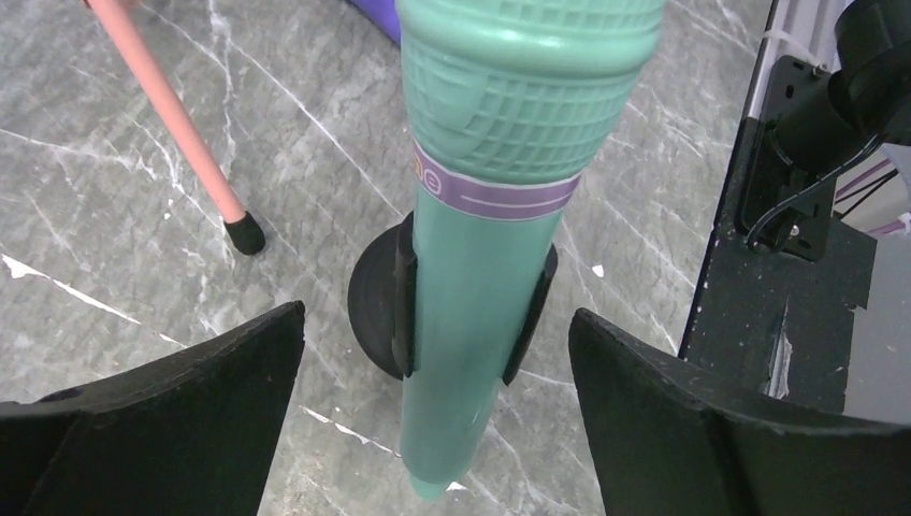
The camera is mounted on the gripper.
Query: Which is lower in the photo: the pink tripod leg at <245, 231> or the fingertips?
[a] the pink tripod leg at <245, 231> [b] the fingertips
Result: b
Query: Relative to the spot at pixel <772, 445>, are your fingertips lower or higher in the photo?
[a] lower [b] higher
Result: b
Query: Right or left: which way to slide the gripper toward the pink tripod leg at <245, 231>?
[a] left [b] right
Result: a
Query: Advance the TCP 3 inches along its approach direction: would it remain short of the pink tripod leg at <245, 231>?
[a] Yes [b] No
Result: a
